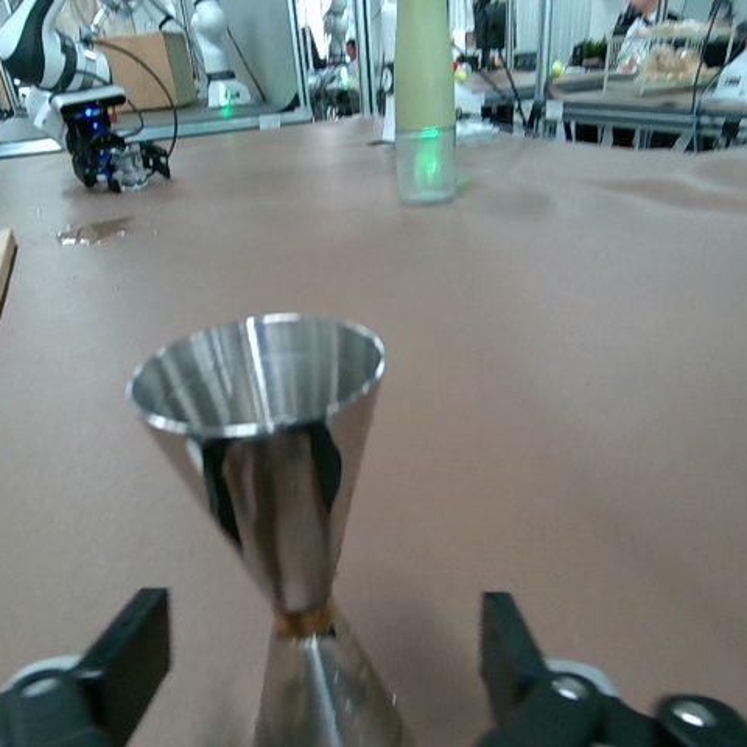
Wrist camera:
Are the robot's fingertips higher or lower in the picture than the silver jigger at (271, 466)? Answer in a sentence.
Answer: In the picture, the robot's fingertips appear lower than the silver jigger at (271, 466).
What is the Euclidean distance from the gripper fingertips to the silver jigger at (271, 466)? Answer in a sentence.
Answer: Distance from the claw tips to the silver jigger at (271, 466) is estimated at 8.2cm.
